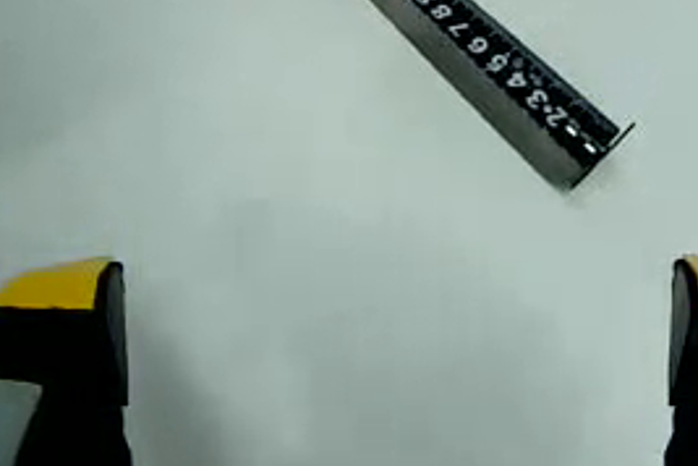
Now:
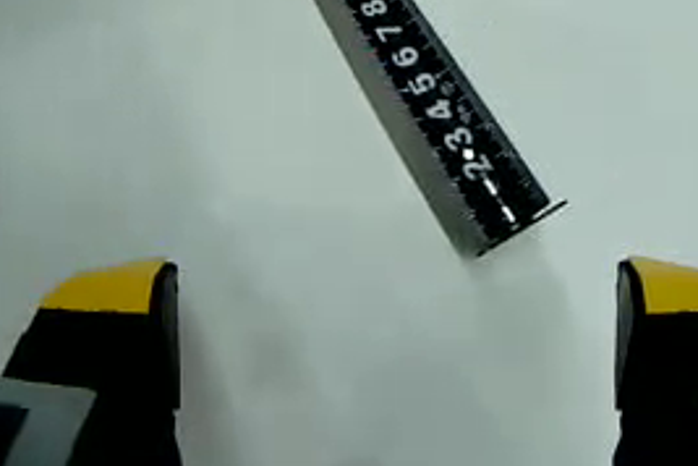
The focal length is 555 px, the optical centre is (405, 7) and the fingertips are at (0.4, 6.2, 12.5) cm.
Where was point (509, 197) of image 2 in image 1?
[588, 133]
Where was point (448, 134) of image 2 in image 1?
[528, 97]
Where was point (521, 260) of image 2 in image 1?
[603, 184]
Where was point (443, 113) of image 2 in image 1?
[519, 82]
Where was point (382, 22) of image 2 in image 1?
[451, 21]
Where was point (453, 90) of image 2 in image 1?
[523, 62]
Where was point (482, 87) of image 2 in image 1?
[545, 58]
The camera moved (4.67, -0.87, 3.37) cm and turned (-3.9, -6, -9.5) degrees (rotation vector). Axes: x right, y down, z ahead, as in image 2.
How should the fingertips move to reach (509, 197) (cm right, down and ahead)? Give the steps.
In image 1: (588, 133)
Lens distortion: small
Corrected for the turn = (588, 133) rotated by (3.9, 6, 9.5) degrees = (630, 132)
Shift in x = 630 - 509 = 121 px
Pixels from centre = 630 - 405 = 225 px
Depth = (focal length * move right - pixels from centre * move ahead) / shift = (555 * 4.67 - 225 * 3.37) / 121 = (2591.85 - 758.25) / 121 = 1833.6 / 121 = 15.2 cm
Right of the camera ≈ 3.0 cm
Down from the camera ≈ 5.4 cm
Offset = (right, down, depth) - fingertips = (3.0, 5.4, 15.2) - (0.4, 6.2, 12.5) = (2.6, -0.8, 2.7) cm
If I closed now, would that point be between the fingertips? no
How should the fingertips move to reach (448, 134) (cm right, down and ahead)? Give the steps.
In image 1: (528, 97)
Lens distortion: small
Corrected for the turn = (528, 97) rotated by (3.9, 6, 9.5) degrees = (575, 85)
Shift in x = 575 - 448 = 127 px
Pixels from centre = 575 - 405 = 170 px
Depth = (focal length * move right - pixels from centre * move ahead) / shift = (555 * 4.67 - 170 * 3.37) / 127 = (2591.85 - 572.9) / 127 = 2018.95 / 127 = 15.9 cm
Right of the camera = (x - centre x) * depth / focal length = (448 - 405) * 15.9 / 555 = 1.2 cm
Down from the camera = (y - centre y) * depth / focal length = (134 - 7) * 15.9 / 555 = 3.6 cm
Offset = (right, down, depth) - fingertips = (1.2, 3.6, 15.9) - (0.4, 6.2, 12.5) = (0.8, -2.6, 3.4) cm
If I closed now, would that point be between the fingertips? no
